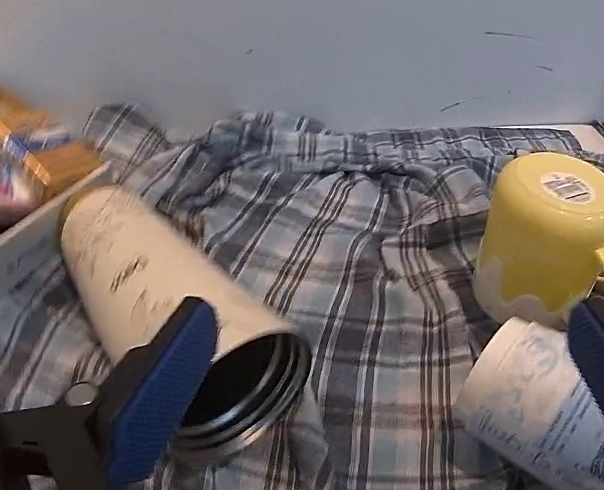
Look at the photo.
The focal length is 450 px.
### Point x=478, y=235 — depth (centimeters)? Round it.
32

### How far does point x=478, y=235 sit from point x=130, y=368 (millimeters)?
286

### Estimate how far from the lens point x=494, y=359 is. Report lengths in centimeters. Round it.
17

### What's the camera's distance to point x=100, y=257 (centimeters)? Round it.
22

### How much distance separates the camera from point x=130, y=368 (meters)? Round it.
0.08

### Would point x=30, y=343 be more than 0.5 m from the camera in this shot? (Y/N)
N.

